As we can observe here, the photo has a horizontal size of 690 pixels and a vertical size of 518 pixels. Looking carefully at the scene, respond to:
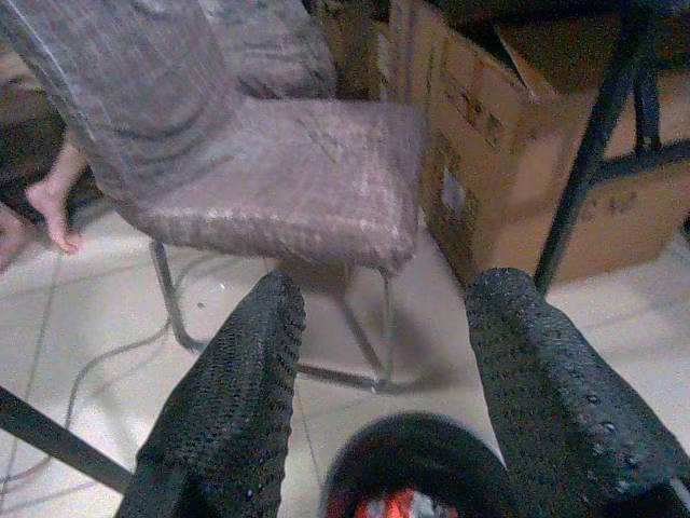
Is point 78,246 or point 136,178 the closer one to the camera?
point 136,178

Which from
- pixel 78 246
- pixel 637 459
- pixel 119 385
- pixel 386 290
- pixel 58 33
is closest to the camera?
pixel 637 459

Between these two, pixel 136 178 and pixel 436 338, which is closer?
pixel 136 178

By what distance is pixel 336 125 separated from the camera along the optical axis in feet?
2.460

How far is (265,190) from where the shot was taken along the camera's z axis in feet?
2.083

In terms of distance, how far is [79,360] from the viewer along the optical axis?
902 mm

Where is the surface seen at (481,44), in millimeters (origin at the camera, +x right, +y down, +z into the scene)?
(226, -370, 747)

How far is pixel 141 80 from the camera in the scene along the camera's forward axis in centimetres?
59.9

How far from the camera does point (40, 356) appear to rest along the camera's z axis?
2.989 ft

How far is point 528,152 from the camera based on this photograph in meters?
0.687

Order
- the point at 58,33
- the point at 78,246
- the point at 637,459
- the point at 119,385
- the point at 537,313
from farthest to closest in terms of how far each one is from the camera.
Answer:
the point at 78,246 > the point at 119,385 > the point at 58,33 > the point at 537,313 > the point at 637,459

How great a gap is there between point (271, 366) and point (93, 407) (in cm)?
94.0

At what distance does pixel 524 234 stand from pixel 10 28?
810mm

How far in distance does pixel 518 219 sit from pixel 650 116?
28.6 centimetres

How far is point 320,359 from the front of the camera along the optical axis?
2.962ft

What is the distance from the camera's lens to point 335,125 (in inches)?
29.54

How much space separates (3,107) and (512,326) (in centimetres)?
121.7

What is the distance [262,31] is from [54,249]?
75.5cm

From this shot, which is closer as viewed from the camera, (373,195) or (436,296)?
(373,195)

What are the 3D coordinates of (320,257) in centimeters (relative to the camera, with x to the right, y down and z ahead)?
(-3.9, -0.4, 59.2)

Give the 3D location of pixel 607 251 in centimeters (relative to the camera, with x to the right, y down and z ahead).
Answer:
(56.6, -1.9, 95.7)

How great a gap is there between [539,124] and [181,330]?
748 millimetres

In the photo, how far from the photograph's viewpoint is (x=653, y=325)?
3.030 feet
